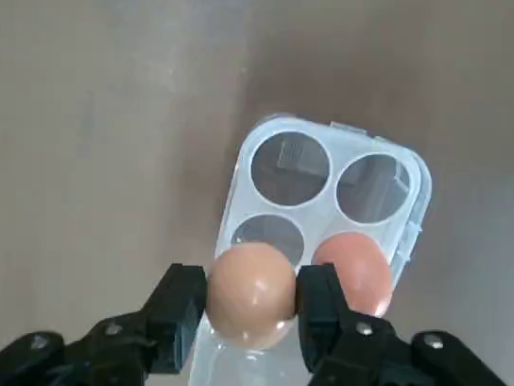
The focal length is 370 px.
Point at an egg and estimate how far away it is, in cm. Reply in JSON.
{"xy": [362, 267], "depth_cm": 18.3}
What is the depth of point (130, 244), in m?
0.223
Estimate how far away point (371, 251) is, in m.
0.191
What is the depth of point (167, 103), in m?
0.203
